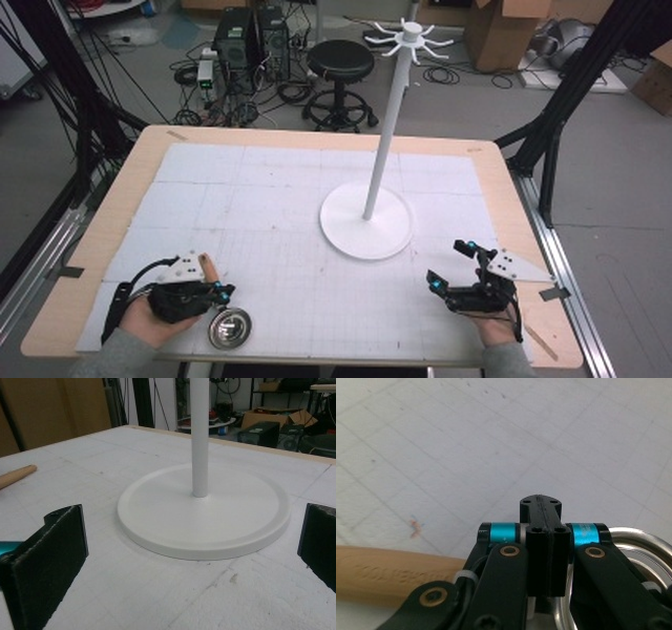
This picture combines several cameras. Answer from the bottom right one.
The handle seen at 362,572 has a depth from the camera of 101 mm.
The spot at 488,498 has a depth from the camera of 135 mm.
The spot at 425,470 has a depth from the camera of 142 mm.
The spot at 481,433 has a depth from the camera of 159 mm.
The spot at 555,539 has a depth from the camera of 72 mm.
